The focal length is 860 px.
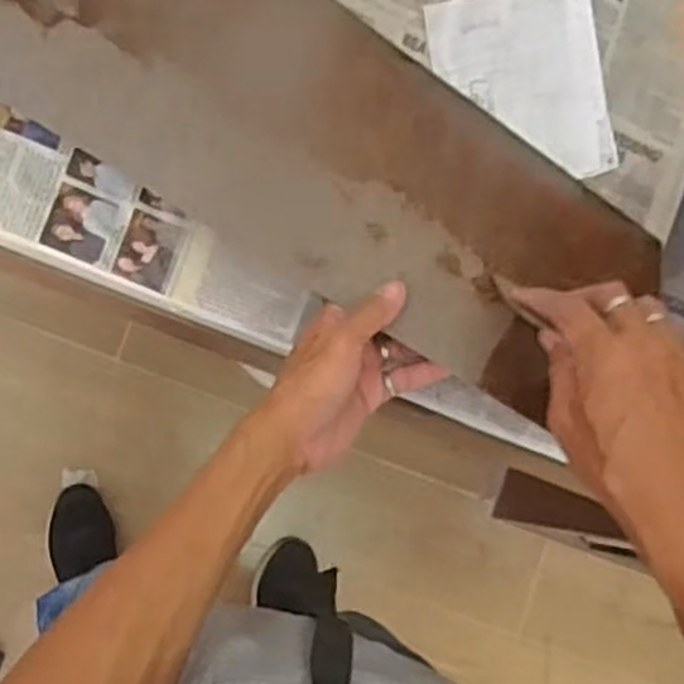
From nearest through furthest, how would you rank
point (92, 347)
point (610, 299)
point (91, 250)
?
1. point (610, 299)
2. point (91, 250)
3. point (92, 347)

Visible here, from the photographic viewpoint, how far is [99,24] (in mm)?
536

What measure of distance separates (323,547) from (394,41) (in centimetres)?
93.0

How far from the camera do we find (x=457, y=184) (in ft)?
1.987

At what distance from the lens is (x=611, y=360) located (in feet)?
1.506

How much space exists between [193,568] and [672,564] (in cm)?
23.8

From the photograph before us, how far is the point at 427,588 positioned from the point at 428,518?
12.4cm

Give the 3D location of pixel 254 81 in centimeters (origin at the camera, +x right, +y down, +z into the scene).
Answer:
(-5.9, -16.4, 57.0)

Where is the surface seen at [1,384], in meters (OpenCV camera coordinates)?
(-0.534, 0.067, 1.298)

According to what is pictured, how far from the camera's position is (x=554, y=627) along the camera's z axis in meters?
1.521

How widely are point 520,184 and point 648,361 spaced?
216 millimetres

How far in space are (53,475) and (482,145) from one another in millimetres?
933

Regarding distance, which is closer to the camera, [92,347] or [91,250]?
[91,250]

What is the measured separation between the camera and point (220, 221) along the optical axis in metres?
0.541

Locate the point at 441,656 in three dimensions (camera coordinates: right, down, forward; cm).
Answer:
(17.0, 55.1, 147.0)

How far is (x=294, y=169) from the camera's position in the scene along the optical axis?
1.769 ft

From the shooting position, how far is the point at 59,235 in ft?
1.853

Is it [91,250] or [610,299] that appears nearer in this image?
[610,299]

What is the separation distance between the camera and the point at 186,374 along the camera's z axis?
1.388 metres

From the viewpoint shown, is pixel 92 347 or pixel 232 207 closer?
pixel 232 207

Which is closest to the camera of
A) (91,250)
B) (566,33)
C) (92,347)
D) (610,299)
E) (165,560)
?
(165,560)

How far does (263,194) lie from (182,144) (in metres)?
0.060

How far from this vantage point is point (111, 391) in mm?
1351
